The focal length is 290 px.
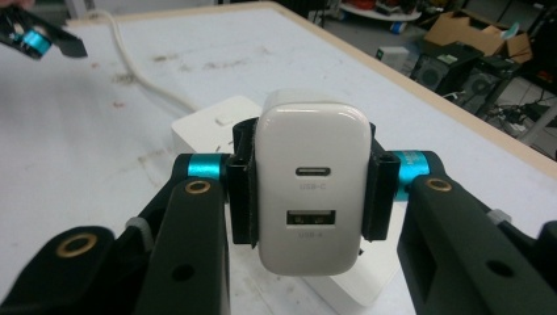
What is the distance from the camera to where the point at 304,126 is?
84 mm

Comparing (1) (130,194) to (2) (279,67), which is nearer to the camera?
(1) (130,194)

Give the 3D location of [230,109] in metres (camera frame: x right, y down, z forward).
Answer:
(-0.047, -0.047, 0.282)

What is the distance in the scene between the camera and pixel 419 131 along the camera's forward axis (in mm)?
347

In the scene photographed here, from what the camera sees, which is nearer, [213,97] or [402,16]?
[213,97]

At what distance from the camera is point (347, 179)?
0.294 ft

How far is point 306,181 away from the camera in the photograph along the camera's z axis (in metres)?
0.09

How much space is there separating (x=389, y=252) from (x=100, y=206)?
21.8 centimetres

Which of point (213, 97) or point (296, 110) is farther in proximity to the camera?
point (213, 97)

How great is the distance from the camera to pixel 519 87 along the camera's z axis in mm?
1946

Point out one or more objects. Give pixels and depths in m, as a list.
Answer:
- charger [313, 190]: 0.091 m

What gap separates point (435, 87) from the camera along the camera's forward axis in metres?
1.39

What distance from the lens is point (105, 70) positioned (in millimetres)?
358

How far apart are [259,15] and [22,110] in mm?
425

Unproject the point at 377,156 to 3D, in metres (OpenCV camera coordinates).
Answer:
(0.031, 0.000, 0.089)

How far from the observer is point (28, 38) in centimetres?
18.5

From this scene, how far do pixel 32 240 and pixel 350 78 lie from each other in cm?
39.9

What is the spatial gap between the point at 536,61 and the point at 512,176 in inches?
93.75
